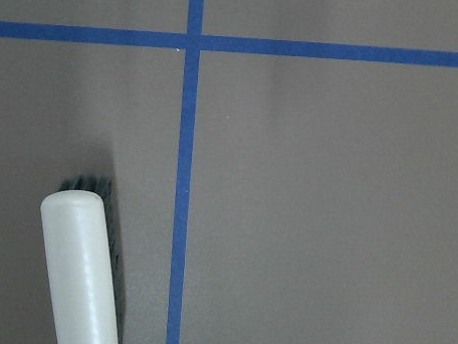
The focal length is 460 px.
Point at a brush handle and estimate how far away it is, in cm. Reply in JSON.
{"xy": [73, 220], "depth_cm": 27.9}
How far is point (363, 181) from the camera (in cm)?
33.8
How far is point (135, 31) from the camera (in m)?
0.31
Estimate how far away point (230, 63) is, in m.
0.32
